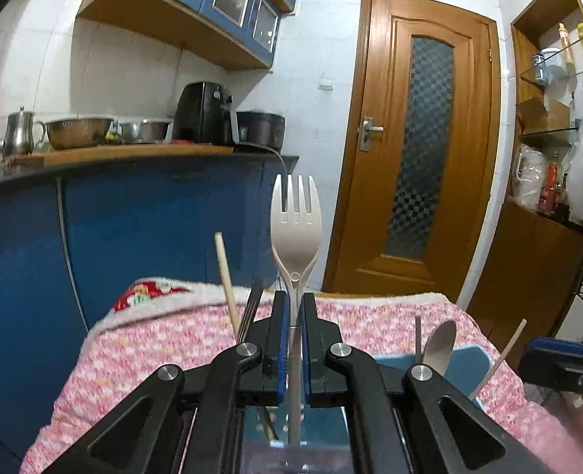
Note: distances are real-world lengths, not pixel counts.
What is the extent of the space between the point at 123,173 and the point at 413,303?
614 millimetres

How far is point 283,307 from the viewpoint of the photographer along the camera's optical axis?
109 millimetres

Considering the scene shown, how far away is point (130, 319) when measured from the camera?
0.280m

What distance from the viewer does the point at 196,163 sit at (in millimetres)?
665

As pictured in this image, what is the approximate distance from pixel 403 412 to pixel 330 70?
60.85 inches

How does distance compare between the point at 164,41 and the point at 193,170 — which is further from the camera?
the point at 164,41

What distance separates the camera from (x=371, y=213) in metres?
1.347

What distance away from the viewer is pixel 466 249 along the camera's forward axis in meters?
1.238

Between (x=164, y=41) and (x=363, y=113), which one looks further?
(x=363, y=113)

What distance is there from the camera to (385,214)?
1.330m

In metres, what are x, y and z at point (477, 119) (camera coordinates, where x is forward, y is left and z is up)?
(1.032, -1.015, 0.641)

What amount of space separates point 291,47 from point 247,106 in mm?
466

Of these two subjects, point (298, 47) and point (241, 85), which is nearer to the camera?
point (298, 47)

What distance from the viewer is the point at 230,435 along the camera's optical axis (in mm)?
44

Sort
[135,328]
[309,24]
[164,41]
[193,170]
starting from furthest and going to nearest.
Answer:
1. [309,24]
2. [164,41]
3. [193,170]
4. [135,328]

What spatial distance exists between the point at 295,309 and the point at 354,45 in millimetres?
1556

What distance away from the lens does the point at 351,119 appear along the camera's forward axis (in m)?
1.253

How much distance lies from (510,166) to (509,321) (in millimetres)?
802

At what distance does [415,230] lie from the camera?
1315 millimetres

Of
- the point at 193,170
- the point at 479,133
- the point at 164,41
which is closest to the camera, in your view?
the point at 193,170

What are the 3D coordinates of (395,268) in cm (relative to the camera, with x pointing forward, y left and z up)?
(139.3, -59.4, -18.4)

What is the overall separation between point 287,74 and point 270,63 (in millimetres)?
126

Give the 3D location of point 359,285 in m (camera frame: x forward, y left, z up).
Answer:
(1.471, -0.402, -0.285)
